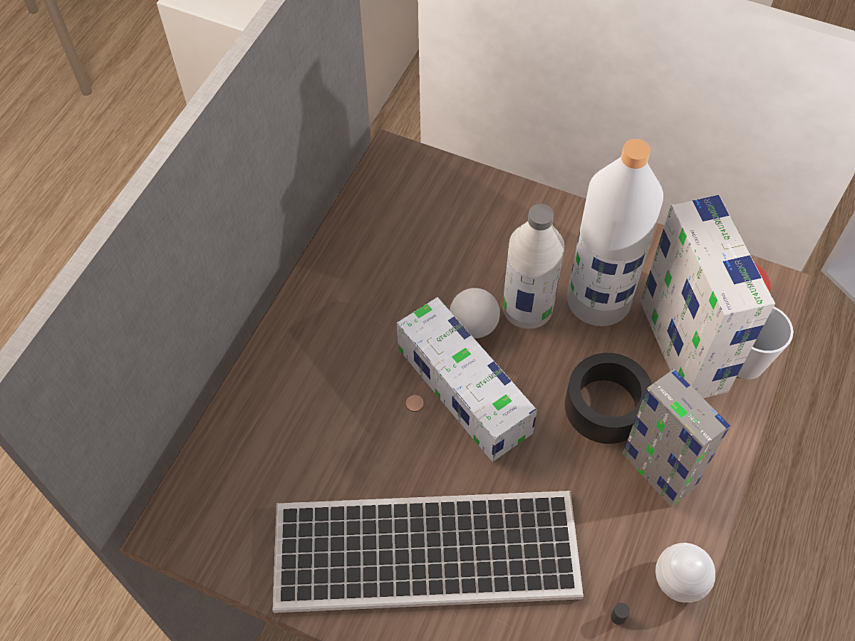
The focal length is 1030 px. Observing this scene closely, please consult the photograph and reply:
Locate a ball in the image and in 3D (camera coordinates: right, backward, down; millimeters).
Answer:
(685, 572), at (288, -1152, 282)

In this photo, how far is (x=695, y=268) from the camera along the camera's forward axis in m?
1.195

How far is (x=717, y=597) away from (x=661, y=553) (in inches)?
38.97

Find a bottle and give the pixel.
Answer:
(615, 236)

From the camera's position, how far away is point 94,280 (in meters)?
1.018

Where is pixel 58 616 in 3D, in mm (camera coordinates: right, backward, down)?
(-741, -2073, 594)

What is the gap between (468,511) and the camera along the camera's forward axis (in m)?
1.241

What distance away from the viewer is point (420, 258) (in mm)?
1452

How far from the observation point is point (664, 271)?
1296 millimetres

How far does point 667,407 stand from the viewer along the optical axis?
1129 millimetres

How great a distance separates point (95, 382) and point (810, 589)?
1578 millimetres

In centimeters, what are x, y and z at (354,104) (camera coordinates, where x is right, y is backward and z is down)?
(-10.7, -150.7, -31.6)

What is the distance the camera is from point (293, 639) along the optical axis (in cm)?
204.6

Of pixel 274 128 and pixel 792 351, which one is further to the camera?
pixel 792 351

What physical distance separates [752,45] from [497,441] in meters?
0.632

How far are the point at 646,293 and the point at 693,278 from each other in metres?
0.172

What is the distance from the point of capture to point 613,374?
4.371ft

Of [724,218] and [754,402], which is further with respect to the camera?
[754,402]
